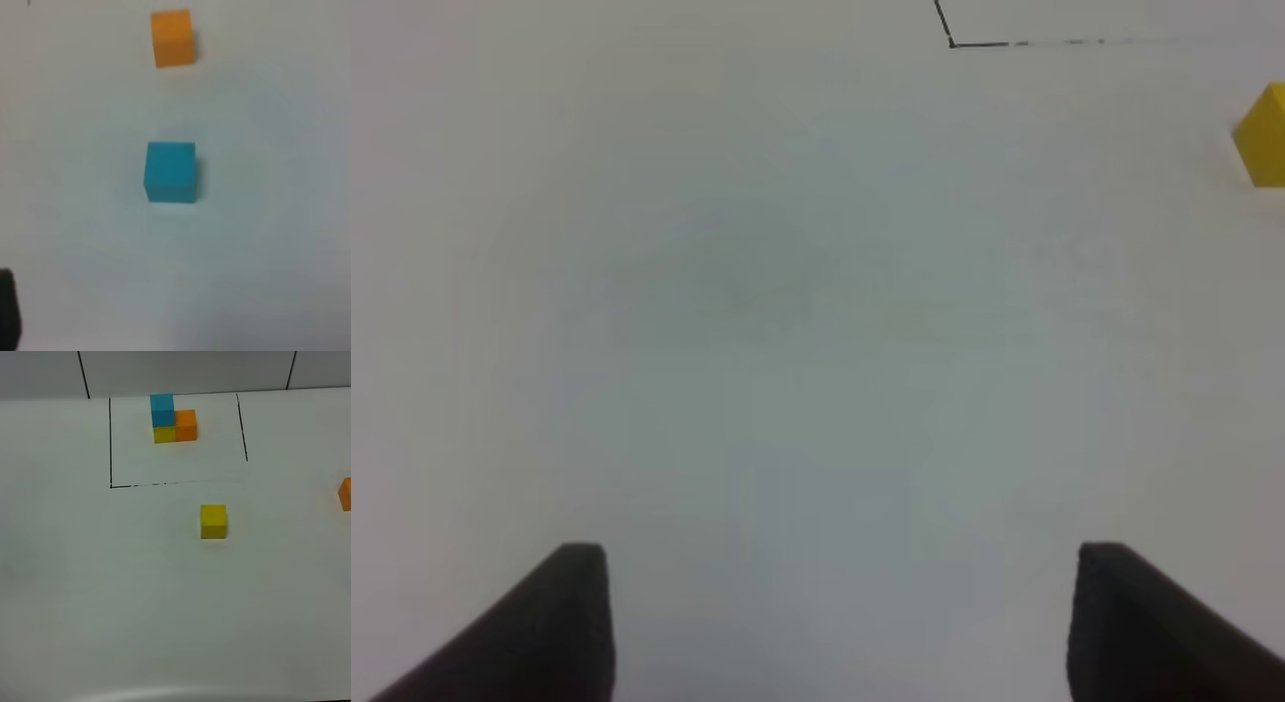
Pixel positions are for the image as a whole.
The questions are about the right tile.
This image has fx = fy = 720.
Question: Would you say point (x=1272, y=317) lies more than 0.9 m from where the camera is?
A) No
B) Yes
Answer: A

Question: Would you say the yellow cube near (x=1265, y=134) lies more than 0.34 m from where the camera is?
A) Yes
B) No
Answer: A

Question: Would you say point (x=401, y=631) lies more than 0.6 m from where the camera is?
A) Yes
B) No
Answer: B

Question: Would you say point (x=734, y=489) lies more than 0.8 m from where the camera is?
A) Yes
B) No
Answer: B

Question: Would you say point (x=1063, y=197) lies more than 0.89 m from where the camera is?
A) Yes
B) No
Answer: B

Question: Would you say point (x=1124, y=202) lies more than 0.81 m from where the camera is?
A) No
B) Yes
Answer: A

